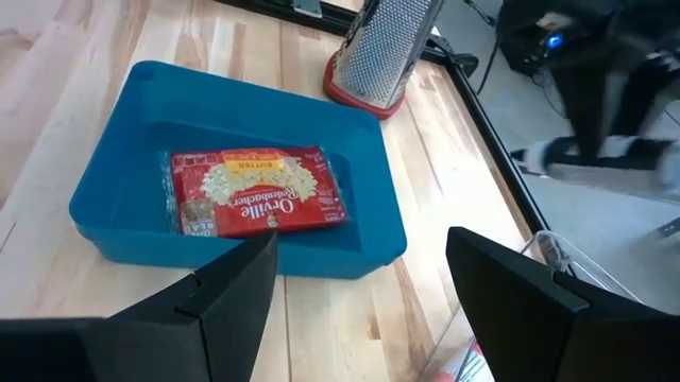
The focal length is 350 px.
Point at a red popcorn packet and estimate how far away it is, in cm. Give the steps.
Pixel: (244, 191)
Endpoints: (168, 197), (337, 186)
Size in the image = √((337 - 168)² + (197 - 186)²) = 169 px
True size ≈ 16.8 cm
Distance = focal length · true size / size in the image = 350 · 16.8 / 169 = 34.8 cm
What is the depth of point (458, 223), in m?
0.45
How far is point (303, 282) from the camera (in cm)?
32.1
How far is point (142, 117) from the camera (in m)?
0.35
